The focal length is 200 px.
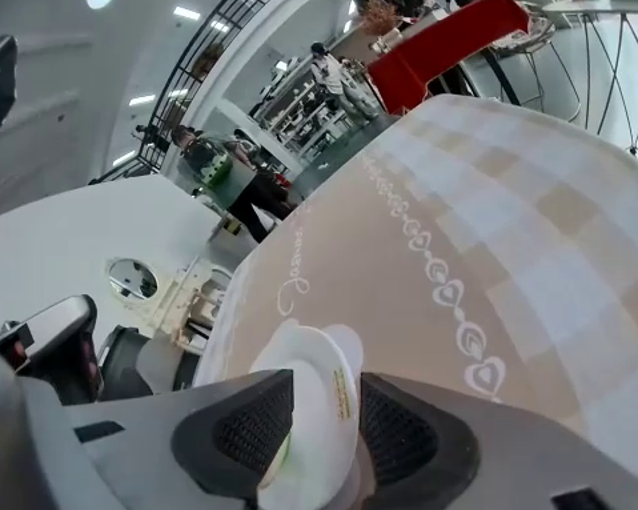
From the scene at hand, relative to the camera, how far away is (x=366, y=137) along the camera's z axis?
2.313 metres

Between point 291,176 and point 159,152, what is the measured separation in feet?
8.947

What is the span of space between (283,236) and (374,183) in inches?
7.90

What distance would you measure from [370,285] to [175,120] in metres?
4.557

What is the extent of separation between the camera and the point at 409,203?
0.553 feet

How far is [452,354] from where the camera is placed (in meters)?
0.080

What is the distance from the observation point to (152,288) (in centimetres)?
166.2

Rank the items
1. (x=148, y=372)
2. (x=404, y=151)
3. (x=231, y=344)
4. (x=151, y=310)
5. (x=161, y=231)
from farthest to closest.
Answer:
(x=161, y=231) > (x=151, y=310) > (x=148, y=372) > (x=231, y=344) > (x=404, y=151)

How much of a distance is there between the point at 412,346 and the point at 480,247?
2.80 inches

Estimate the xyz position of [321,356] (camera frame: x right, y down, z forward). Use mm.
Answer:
(2, 74, 136)

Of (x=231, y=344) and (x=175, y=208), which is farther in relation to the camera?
(x=175, y=208)

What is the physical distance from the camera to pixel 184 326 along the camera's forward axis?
873 millimetres

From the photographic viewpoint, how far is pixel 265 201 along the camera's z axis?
171.9cm

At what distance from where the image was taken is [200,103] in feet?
8.824

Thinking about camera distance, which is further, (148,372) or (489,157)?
(148,372)

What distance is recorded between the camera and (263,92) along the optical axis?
9.024 ft

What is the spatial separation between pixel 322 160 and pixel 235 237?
1.916 meters

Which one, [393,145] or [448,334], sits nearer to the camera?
[448,334]

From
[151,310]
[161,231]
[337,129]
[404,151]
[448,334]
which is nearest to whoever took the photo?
[448,334]

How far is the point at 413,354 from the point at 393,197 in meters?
0.148

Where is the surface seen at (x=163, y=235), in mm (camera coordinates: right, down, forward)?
(-1770, -260, 1994)

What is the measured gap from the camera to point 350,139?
2.769 m

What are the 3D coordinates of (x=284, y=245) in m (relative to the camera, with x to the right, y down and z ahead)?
(-0.059, -0.016, 0.342)
